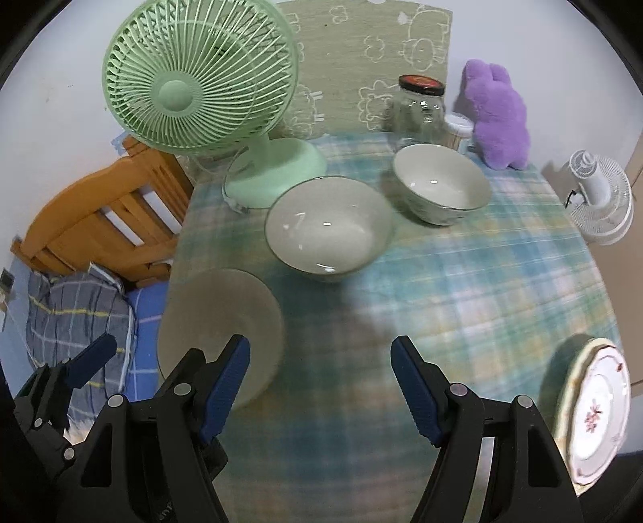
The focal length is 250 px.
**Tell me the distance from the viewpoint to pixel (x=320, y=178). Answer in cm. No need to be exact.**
Approx. 26cm.

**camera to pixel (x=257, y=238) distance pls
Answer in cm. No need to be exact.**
Approx. 32cm.

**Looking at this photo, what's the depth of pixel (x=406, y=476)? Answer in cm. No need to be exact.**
Approx. 17cm.

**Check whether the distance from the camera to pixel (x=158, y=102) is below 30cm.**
Yes.

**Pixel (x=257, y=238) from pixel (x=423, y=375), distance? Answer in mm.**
Approx. 282mm.

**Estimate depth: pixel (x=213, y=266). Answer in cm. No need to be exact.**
Approx. 31cm.

